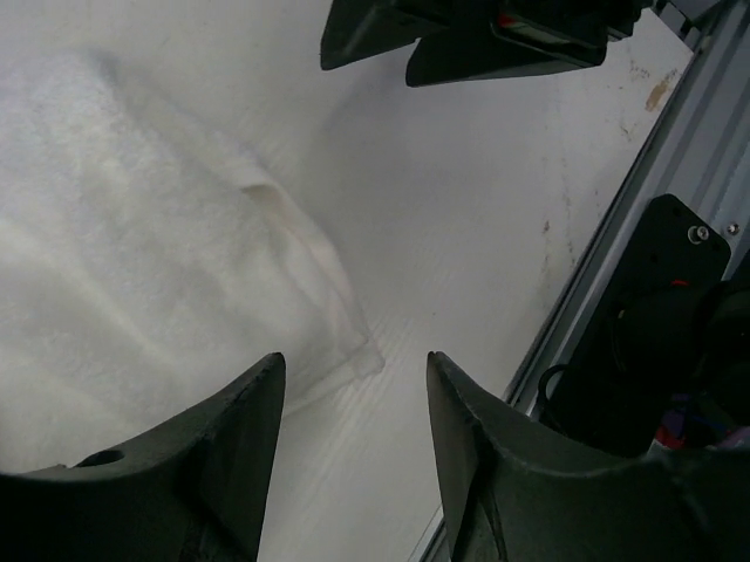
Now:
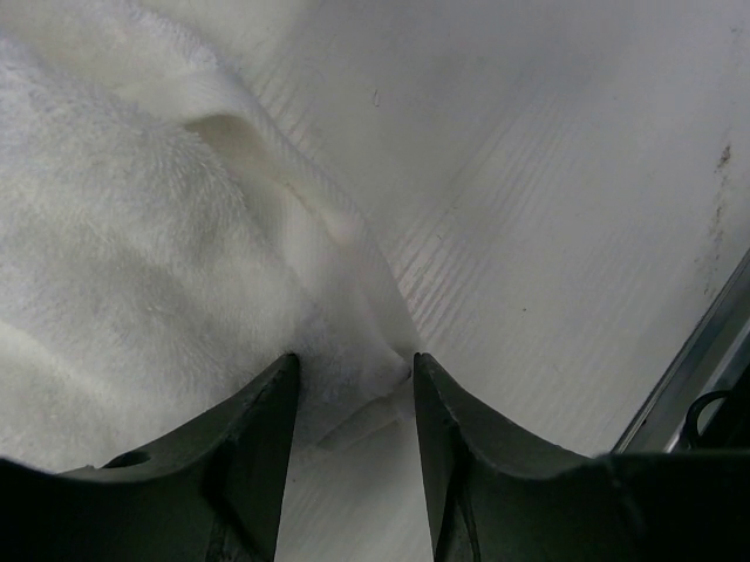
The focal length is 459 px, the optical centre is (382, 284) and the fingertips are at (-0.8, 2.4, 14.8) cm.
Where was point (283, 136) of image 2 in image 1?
[293, 199]
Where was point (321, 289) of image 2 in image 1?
[310, 292]
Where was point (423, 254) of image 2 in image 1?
[370, 276]
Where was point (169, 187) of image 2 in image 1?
[232, 222]
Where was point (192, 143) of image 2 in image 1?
[246, 199]
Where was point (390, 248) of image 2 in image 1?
[351, 272]
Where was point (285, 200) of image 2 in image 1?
[289, 238]
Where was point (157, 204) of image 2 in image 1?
[224, 231]
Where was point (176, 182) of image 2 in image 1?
[237, 218]
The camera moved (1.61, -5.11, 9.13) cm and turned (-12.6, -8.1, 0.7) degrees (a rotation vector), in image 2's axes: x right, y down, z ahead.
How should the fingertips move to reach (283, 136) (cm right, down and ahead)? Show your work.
Same point in image 1: (293, 199)
Lens distortion: small
Corrected for the turn = (293, 199) rotated by (12.6, 8.1, -0.7) degrees = (354, 92)
Shift in x = 354 - 283 = 71 px
Pixels from centre = 354 - 382 = -28 px
Depth = (focal length × move right - pixels from centre × move ahead) / shift = (459 × 1.61 - (-28) × 9.13) / 71 = (738.99 - (-255.64)) / 71 = 994.63 / 71 = 14.0 cm
Right of the camera = (x - centre x) × depth / focal length = (283 - 382) × 14.0 / 459 = -3.0 cm
Down from the camera = (y - centre y) × depth / focal length = (136 - 284) × 14.0 / 459 = -4.5 cm
Offset = (right, down, depth) - fingertips = (-3.0, -4.5, 14.0) - (-0.8, 2.4, 14.8) = (-2.2, -6.9, -0.8) cm
Between the fingers? no
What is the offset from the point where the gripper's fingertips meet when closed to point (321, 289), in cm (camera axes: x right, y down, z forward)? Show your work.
Same point in image 1: (310, 292)
Lens distortion: small
Corrected for the turn = (310, 292) rotated by (12.6, 8.1, -0.7) degrees = (374, 191)
Shift in y = 191 - 289 = -98 px
Pixels from centre = 191 - 284 = -93 px
Depth = (focal length × move down - pixels from centre × move ahead) / shift = (459 × (-5.11) - (-93) × 9.13) / (-98) = (-2345.49 - (-849.09)) / (-98) = -1496.4 / (-98) = 15.3 cm
Right of the camera = (x - centre x) × depth / focal length = (321 - 382) × 15.3 / 459 = -2.0 cm
Down from the camera = (y - centre y) × depth / focal length = (289 - 284) × 15.3 / 459 = 0.2 cm
Offset = (right, down, depth) - fingertips = (-2.0, 0.2, 15.3) - (-0.8, 2.4, 14.8) = (-1.2, -2.2, 0.5) cm
Between the fingers? no
